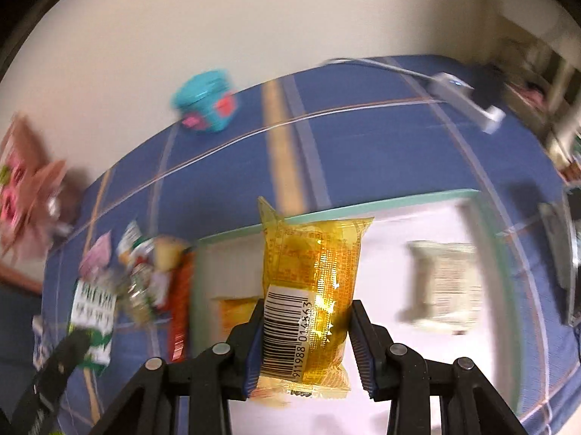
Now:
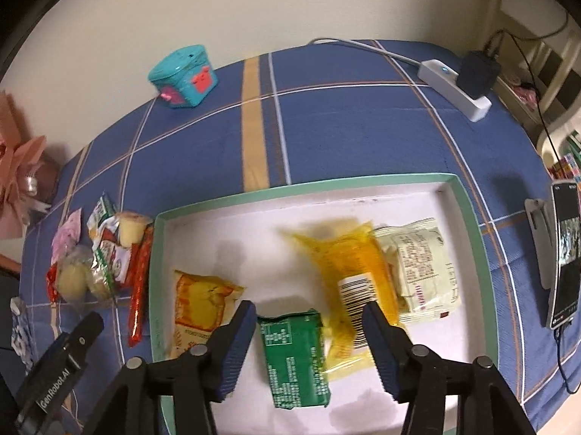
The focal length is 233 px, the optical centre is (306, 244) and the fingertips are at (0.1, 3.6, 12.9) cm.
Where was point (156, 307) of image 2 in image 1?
[200, 330]
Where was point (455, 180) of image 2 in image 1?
[478, 195]
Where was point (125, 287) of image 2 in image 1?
[163, 311]
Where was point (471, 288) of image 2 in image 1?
[495, 294]
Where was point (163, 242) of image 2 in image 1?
[206, 267]
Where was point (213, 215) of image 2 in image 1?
[255, 239]
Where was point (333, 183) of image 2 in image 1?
[369, 206]
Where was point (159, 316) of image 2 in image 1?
[203, 338]
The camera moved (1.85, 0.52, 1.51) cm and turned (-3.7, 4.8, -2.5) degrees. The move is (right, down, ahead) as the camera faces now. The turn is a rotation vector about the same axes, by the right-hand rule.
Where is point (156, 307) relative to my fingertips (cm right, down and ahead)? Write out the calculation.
Match in image 1: (200, 330)
Lens distortion: too large to triangulate
Estimated depth ≈ 17.5 cm
Right of the camera ≈ -13.7 cm
Down from the camera ≈ 5.8 cm
From the fingertips = (right, down, depth) − fingertips = (-13.7, 5.8, 17.5) − (0.1, 3.6, 12.9) = (-13.8, 2.2, 4.6) cm
Would closing now pinch that exact spot? no
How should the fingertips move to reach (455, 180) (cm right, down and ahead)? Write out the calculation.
Match in image 1: (478, 195)
Lens distortion: too large to triangulate
Estimated depth ≈ 17.3 cm
Right of the camera ≈ 13.5 cm
Down from the camera ≈ -5.8 cm
From the fingertips = (right, down, depth) − fingertips = (13.5, -5.8, 17.3) − (0.1, 3.6, 12.9) = (13.4, -9.4, 4.4) cm
Would closing now pinch that exact spot? no
